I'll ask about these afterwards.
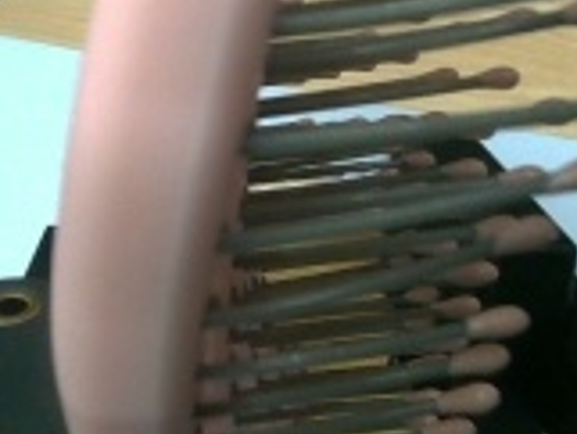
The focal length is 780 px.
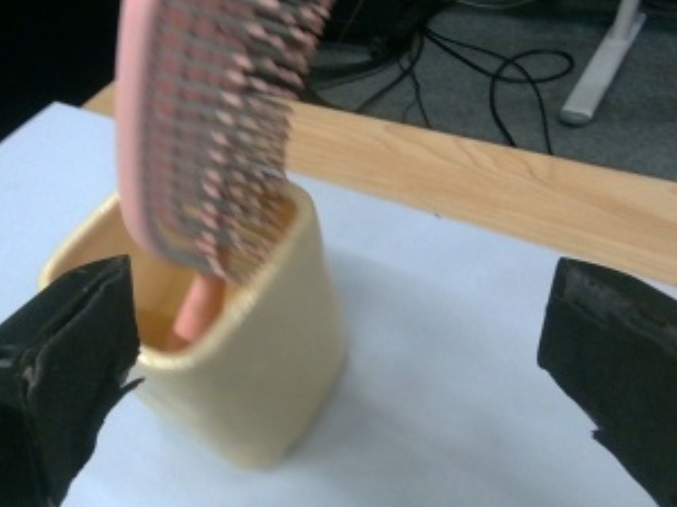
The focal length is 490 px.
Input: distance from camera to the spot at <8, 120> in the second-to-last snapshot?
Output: I'd say 36.8 centimetres.
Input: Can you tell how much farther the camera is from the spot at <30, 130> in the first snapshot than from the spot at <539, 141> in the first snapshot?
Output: That's about 8.3 centimetres.
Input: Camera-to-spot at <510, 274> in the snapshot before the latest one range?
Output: Close to 7.6 centimetres.
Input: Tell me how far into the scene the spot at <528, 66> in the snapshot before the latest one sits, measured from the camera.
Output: Estimated at 31.2 centimetres.
